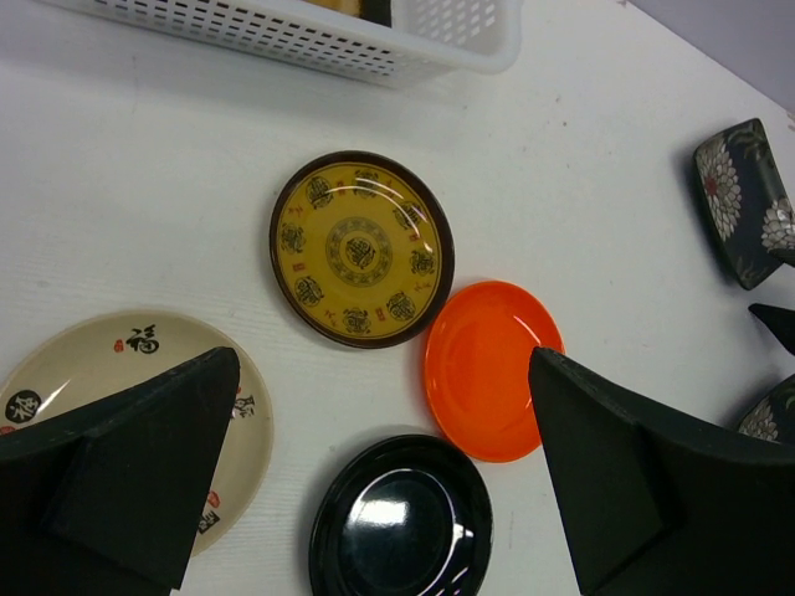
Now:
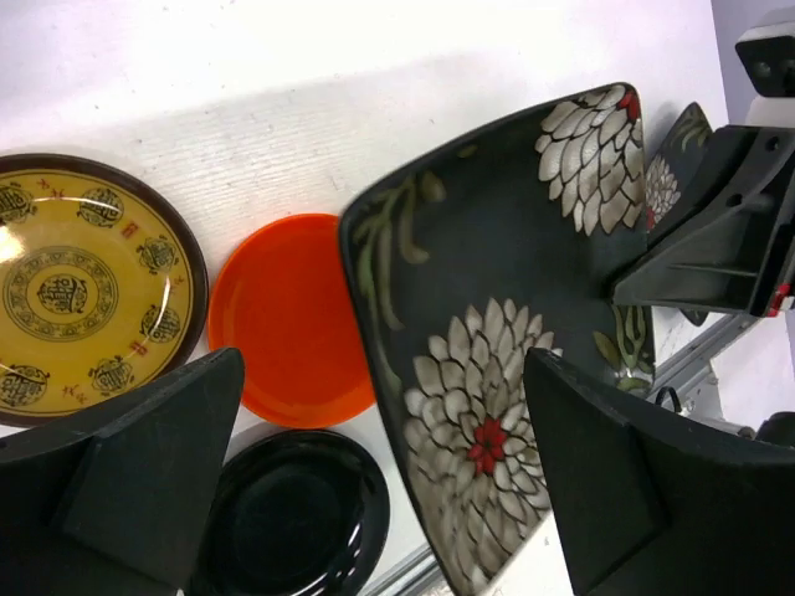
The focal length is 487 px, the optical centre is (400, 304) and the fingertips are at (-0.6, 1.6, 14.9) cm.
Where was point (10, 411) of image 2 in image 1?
[297, 302]
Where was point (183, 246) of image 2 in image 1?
[442, 265]
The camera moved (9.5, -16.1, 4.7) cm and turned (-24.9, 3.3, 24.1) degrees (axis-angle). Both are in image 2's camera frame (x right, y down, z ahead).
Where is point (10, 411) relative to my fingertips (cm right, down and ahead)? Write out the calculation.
In image 1: (297, 302)
Lens distortion: small
Corrected for the turn = (297, 302) rotated by (24.9, -3.3, -24.1) degrees = (220, 136)
Shift in y = 136 - 411 = -275 px
Pixels from centre = 136 - 304 = -168 px
Depth = (focal length * move down - pixels from centre * move ahead) / shift = (487 * (-16.1) - (-168) * 4.7) / (-275) = (-7840.7 - (-789.6)) / (-275) = -7051.1 / (-275) = 25.6 cm
Right of the camera ~ -20.8 cm
Down from the camera ~ 5.7 cm
Offset = (right, down, depth) - fingertips = (-20.8, 5.7, 25.6) - (-0.6, 1.6, 14.9) = (-20.2, 4.1, 10.7) cm
Between the fingers? no
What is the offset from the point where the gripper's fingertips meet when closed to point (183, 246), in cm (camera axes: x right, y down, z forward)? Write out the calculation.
In image 1: (442, 265)
Lens distortion: small
Corrected for the turn = (442, 265) rotated by (24.9, -3.3, -24.1) degrees = (347, 26)
Shift in y = 26 - 246 = -220 px
Pixels from centre = 26 - 304 = -278 px
Depth = (focal length * move down - pixels from centre * move ahead) / shift = (487 * (-16.1) - (-278) * 4.7) / (-220) = (-7840.7 - (-1306.6)) / (-220) = -6534.1 / (-220) = 29.7 cm
Right of the camera ~ -13.4 cm
Down from the camera ~ -3.6 cm
Offset = (right, down, depth) - fingertips = (-13.4, -3.6, 29.7) - (-0.6, 1.6, 14.9) = (-12.8, -5.2, 14.8) cm
Between the fingers? no
